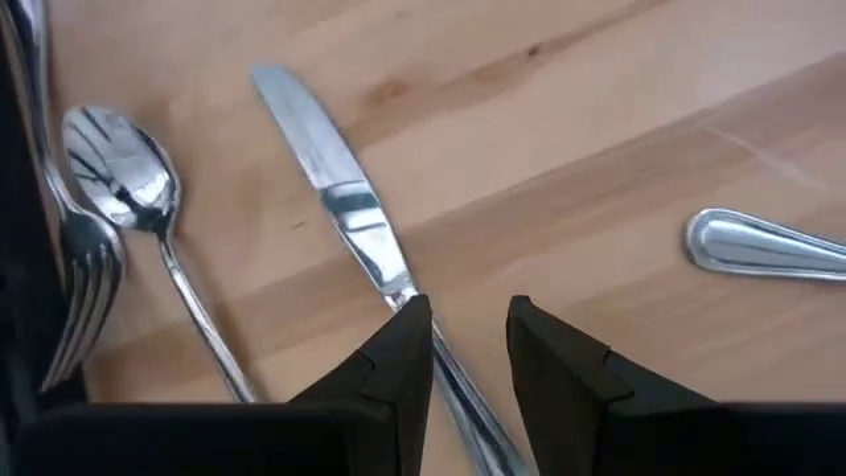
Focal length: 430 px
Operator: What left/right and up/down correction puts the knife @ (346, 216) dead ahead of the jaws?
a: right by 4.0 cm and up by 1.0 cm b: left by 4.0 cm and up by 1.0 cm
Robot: b
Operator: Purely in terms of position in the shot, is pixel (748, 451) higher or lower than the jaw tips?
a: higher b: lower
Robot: b
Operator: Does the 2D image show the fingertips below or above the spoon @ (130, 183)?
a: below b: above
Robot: a
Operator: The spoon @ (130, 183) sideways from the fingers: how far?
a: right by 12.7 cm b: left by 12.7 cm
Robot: b
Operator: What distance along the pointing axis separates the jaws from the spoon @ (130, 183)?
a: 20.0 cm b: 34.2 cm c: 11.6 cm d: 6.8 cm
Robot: d
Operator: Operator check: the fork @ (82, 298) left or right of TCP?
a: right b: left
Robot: b
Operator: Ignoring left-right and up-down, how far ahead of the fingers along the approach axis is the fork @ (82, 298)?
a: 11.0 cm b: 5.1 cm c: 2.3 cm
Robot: b
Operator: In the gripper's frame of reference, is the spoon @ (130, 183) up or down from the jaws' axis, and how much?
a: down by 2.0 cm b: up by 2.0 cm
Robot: b
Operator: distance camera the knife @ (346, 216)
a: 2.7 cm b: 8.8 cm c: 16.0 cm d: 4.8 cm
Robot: c
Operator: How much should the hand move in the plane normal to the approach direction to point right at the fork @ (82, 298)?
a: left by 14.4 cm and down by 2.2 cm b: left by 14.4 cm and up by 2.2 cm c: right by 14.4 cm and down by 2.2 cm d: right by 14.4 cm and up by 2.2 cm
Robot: a
